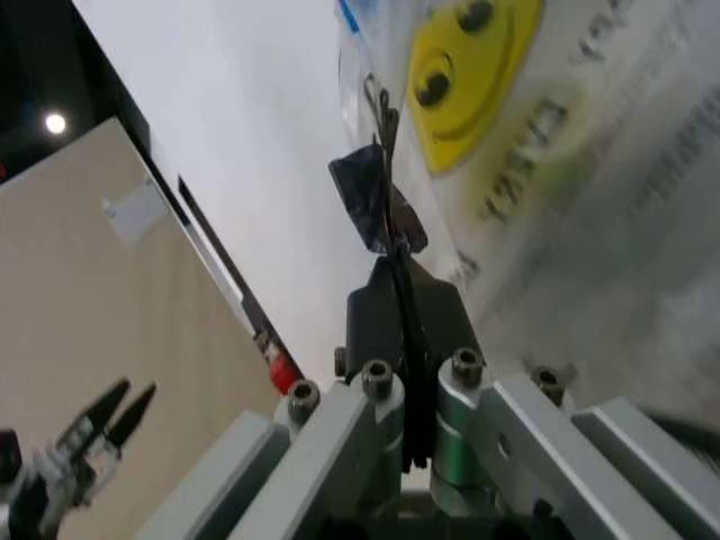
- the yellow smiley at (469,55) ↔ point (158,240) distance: 219.1cm
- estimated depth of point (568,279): 27.9cm
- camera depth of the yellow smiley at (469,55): 29.1cm
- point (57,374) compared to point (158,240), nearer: point (57,374)
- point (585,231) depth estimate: 27.0cm
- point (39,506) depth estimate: 31.2cm
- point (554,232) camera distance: 27.8cm
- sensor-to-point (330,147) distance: 52.5cm
